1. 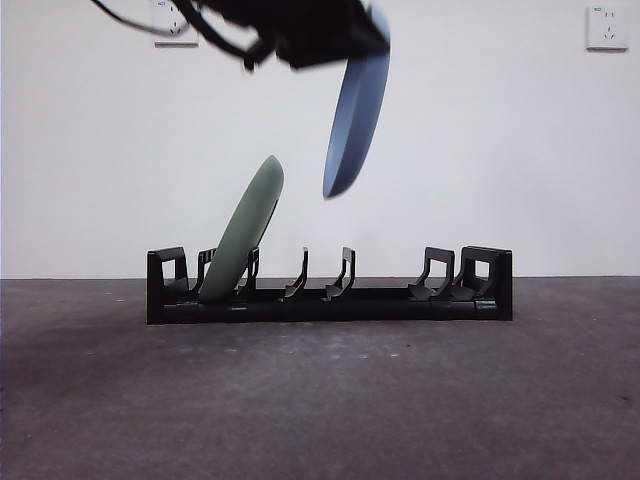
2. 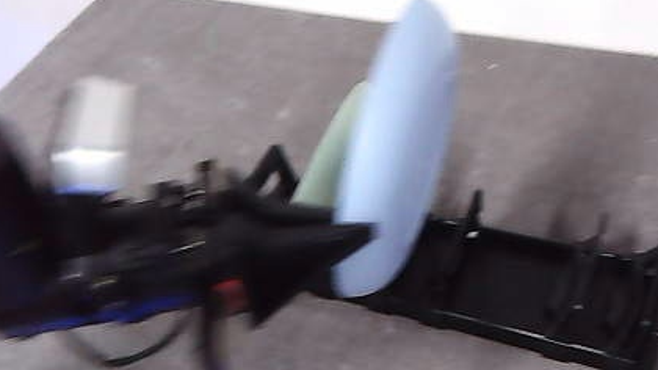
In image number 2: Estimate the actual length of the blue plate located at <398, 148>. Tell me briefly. Maybe 19.8 cm.
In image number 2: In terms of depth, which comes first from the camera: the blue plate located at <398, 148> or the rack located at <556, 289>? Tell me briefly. the blue plate
